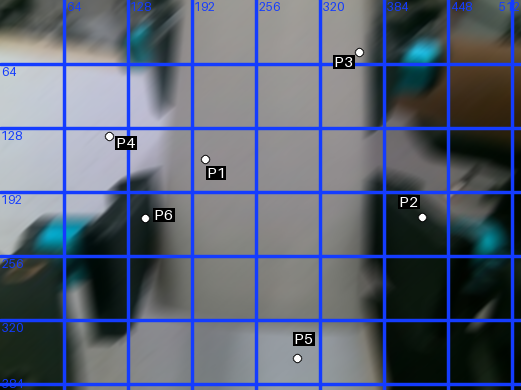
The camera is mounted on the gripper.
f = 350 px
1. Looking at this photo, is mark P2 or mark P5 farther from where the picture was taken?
mark P5
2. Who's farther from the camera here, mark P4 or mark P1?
mark P4
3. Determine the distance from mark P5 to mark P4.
26.8 cm
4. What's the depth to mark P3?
9.7 cm
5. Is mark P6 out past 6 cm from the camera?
yes
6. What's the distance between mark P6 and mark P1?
2.1 cm
